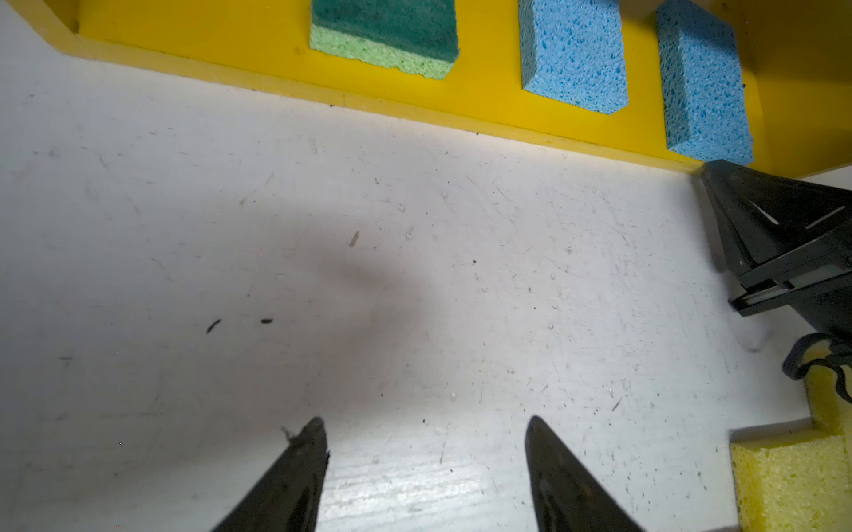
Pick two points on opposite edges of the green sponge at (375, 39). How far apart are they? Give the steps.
Actual size: about 7.1 cm
Opposite edges: (309, 39), (457, 39)
Size in pixels = 457 - 309 = 148 px
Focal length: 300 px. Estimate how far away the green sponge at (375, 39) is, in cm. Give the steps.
Depth = focal length * actual size / size in pixels = 300 * 7.1 / 148 = 14.4 cm
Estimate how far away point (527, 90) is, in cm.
18.4
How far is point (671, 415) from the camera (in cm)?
20.6
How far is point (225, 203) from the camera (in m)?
0.133
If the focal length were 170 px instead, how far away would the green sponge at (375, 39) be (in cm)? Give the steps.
Depth = focal length * actual size / size in pixels = 170 * 7.1 / 148 = 8.2 cm
